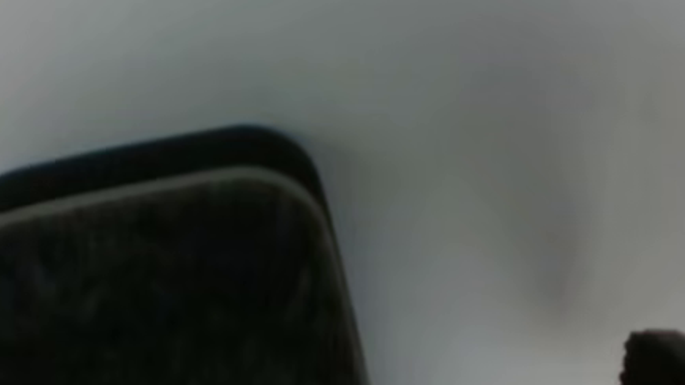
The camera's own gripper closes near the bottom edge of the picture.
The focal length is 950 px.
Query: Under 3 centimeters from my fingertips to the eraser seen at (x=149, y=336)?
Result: yes
